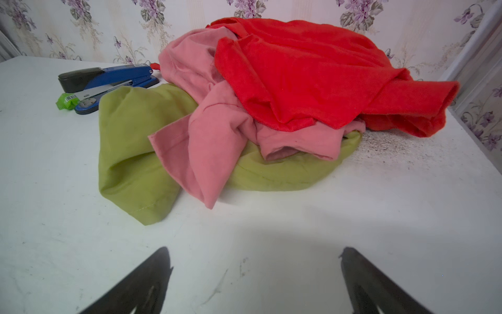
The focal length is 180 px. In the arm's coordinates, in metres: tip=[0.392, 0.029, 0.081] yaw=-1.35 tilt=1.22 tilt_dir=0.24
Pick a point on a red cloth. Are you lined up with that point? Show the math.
Red cloth: pixel (316, 67)
Going straight down, the gripper lands at: (255, 285)
Offset right in the image ≈ 0.080 m
Offset up in the image ≈ 0.196 m
Image right, in the arm's axes = (cos(yaw), sin(yaw)) = (cos(-1.35), sin(-1.35)) = (0.219, -0.976)
Image up, in the arm's axes = (-sin(yaw), cos(yaw)) = (0.976, 0.219)
Move = offset right × image right + offset up × image up = 0.080 × (0.219, -0.976) + 0.196 × (0.976, 0.219) = (0.209, -0.035) m
Target = tip + move = (0.392, 0.029) + (0.209, -0.035) = (0.601, -0.006) m
Distance to move = √(0.209² + (-0.035)²) = 0.212 m
Lined up (within 0.02 m)? 0.212 ≥ 0.02, so no
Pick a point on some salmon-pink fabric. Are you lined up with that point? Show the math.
Salmon-pink fabric: pixel (199, 145)
Going straight down, the gripper lands at: (255, 285)
Offset right in the image ≈ -0.051 m
Offset up in the image ≈ 0.096 m
Image right, in the arm's axes = (cos(yaw), sin(yaw)) = (cos(-1.35), sin(-1.35)) = (0.219, -0.976)
Image up, in the arm's axes = (-sin(yaw), cos(yaw)) = (0.976, 0.219)
Move = offset right × image right + offset up × image up = -0.051 × (0.219, -0.976) + 0.096 × (0.976, 0.219) = (0.083, 0.071) m
Target = tip + move = (0.392, 0.029) + (0.083, 0.071) = (0.475, 0.100) m
Distance to move = √(0.083² + 0.071²) = 0.109 m
Lined up (within 0.02 m)? 0.109 ≥ 0.02, so no
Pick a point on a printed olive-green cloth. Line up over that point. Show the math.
Printed olive-green cloth: pixel (136, 110)
Going straight down, the gripper lands at: (255, 285)
Offset right in the image ≈ -0.114 m
Offset up in the image ≈ 0.122 m
Image right, in the arm's axes = (cos(yaw), sin(yaw)) = (cos(-1.35), sin(-1.35)) = (0.219, -0.976)
Image up, in the arm's axes = (-sin(yaw), cos(yaw)) = (0.976, 0.219)
Move = offset right × image right + offset up × image up = -0.114 × (0.219, -0.976) + 0.122 × (0.976, 0.219) = (0.094, 0.138) m
Target = tip + move = (0.392, 0.029) + (0.094, 0.138) = (0.486, 0.167) m
Distance to move = √(0.094² + 0.138²) = 0.167 m
Lined up before moving (within 0.02 m)? 0.167 ≥ 0.02, so no
